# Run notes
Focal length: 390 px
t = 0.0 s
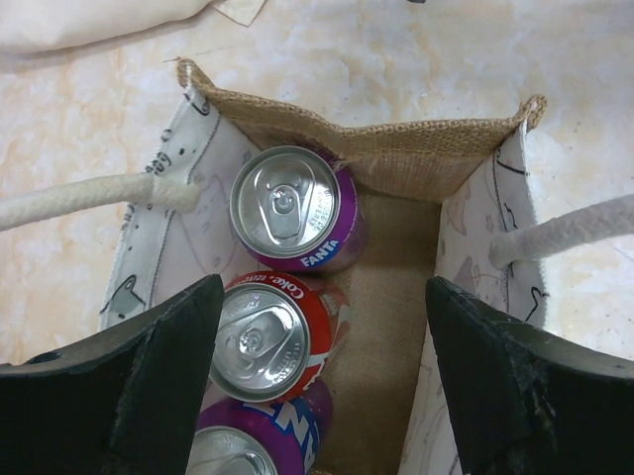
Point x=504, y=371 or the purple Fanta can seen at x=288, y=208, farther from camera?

The purple Fanta can seen at x=288, y=208

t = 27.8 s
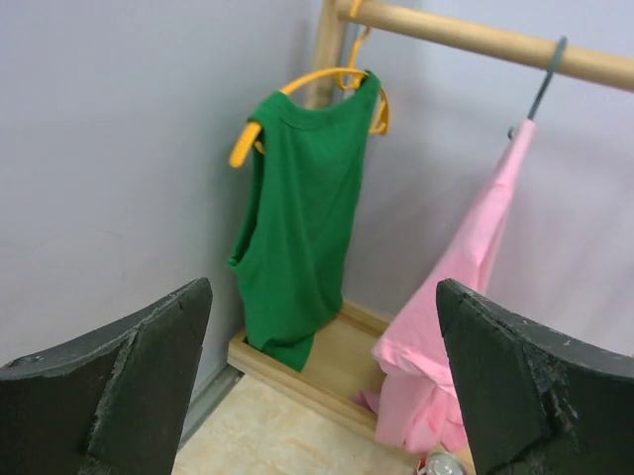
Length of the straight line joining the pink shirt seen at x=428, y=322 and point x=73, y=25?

Approx. 13.9 inches

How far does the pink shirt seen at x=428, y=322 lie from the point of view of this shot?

Approx. 13.4 inches

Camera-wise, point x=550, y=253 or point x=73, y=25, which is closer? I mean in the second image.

Point x=73, y=25

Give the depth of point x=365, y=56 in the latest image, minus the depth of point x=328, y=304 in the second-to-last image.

18.3 inches

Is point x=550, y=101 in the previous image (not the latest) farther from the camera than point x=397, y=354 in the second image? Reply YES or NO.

NO

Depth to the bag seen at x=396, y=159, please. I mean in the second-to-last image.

Approx. 6.7 inches

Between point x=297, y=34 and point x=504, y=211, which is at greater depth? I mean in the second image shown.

Point x=297, y=34

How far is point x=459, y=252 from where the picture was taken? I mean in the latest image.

Approx. 12.7 inches

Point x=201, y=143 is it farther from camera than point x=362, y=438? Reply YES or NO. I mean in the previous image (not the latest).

NO

